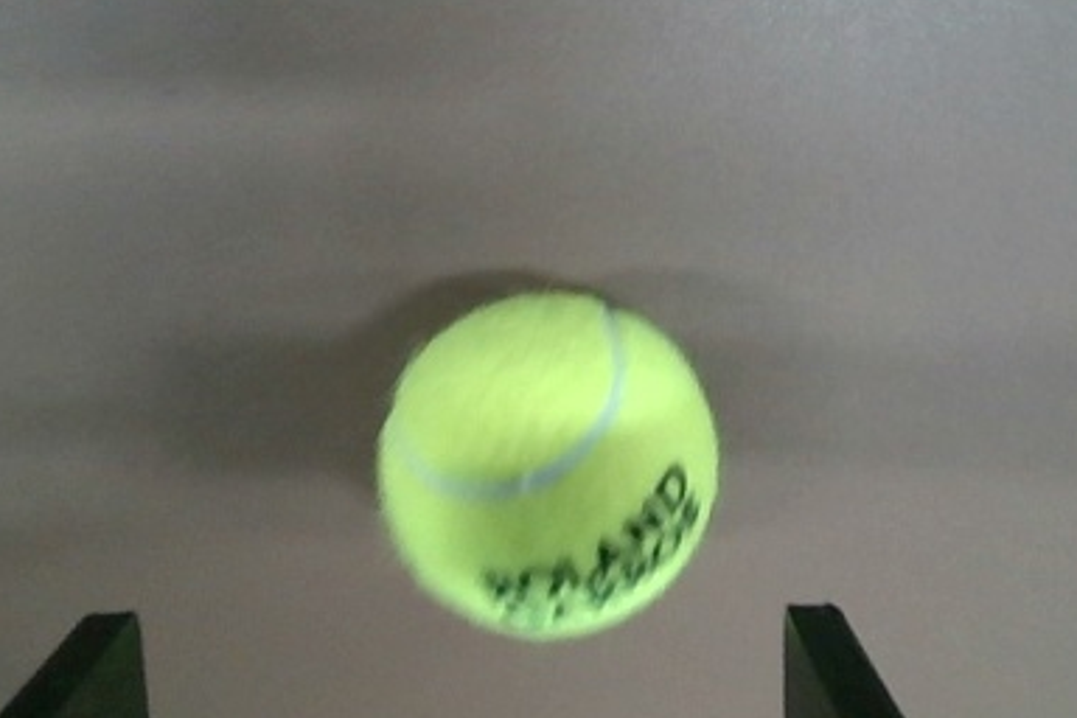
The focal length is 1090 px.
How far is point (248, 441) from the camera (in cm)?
25.6
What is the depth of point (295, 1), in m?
0.231
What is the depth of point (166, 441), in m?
0.257
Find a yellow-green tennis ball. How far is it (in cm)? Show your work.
Position in the image: (551, 433)
Edge pixels: (548, 293), (548, 638)
Span in the image = 638 − 293 = 345 px
Physical span ≈ 6.5 cm
Distance from the camera = focal length × physical span ÷ span in the image = 1090 × 6.5 ÷ 345 = 20.5 cm
